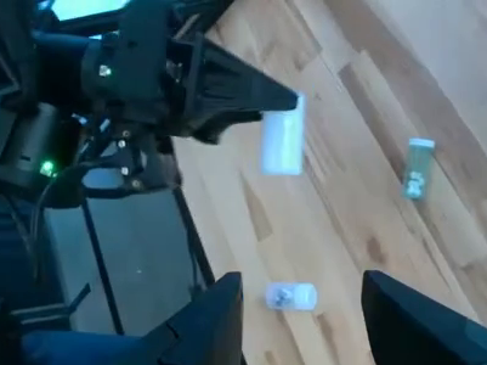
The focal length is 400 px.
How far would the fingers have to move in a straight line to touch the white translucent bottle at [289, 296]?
Roughly 42.2 centimetres.
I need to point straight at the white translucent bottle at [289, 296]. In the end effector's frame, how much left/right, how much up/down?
1.3 centimetres right and 22.2 centimetres down.
